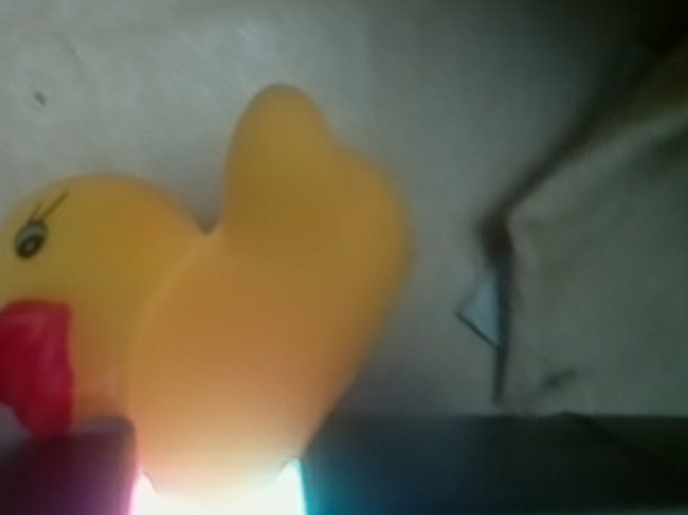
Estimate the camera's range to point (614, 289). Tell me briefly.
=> That's 11.6 cm.
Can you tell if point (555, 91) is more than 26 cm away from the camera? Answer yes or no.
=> No.
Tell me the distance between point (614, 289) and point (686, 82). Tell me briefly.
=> Estimated: 3.1 cm.
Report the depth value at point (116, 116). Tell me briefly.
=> Around 9.7 cm.
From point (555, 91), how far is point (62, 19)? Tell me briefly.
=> Roughly 6.9 cm in a straight line.
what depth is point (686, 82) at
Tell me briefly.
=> That's 11.4 cm.
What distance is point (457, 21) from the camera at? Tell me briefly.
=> Maybe 10.7 cm.
